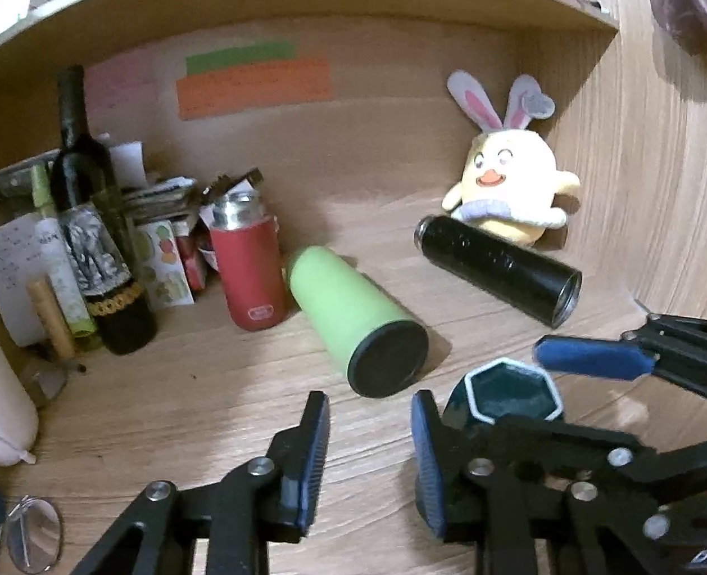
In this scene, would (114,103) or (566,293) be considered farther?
(114,103)

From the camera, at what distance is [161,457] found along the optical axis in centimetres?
20.0

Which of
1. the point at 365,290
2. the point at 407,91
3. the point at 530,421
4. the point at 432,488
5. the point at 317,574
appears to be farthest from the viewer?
the point at 407,91

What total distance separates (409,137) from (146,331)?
444 millimetres

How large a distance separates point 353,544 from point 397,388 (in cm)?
12.4

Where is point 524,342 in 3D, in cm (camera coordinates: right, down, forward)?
(16.1, 5.0, 29.4)

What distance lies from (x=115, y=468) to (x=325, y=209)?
429 millimetres

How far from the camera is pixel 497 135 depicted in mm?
428

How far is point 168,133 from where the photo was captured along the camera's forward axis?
0.388 meters

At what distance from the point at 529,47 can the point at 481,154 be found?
0.762 feet

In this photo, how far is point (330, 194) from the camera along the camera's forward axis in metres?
0.499

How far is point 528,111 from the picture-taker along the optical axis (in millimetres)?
427

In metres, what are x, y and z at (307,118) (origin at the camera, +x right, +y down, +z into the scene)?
(-0.066, -0.235, 0.439)

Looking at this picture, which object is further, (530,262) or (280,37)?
(280,37)

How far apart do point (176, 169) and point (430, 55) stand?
40.1cm

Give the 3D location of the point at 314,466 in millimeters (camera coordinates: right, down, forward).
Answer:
(-11, 47, 82)

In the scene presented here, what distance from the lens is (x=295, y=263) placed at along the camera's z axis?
13.56 inches

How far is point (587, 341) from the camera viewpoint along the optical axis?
12.7cm

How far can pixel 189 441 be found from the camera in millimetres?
215

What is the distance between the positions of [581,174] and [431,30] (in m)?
0.309

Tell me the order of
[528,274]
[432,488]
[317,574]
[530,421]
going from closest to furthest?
[432,488], [530,421], [317,574], [528,274]

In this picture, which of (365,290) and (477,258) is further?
(477,258)

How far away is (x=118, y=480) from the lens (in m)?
0.177
